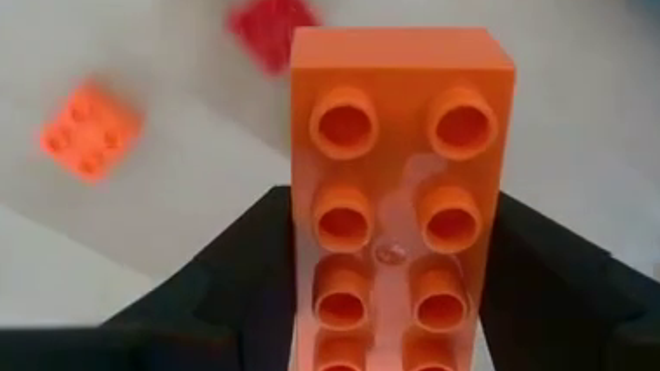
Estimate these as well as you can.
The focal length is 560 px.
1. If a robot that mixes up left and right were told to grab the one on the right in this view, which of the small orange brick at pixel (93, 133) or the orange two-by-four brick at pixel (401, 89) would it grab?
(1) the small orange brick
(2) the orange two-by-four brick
1
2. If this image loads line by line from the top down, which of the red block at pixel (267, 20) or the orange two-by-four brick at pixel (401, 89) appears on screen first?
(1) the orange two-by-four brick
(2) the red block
2
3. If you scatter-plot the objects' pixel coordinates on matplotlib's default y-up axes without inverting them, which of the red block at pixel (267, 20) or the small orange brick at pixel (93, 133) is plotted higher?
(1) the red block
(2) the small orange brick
2
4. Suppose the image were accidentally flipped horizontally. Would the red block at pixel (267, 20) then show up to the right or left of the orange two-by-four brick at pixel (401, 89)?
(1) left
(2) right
2
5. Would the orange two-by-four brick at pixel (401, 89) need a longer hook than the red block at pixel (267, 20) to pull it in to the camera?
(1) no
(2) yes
1
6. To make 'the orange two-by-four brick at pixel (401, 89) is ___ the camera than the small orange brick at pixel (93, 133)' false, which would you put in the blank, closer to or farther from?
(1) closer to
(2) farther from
2
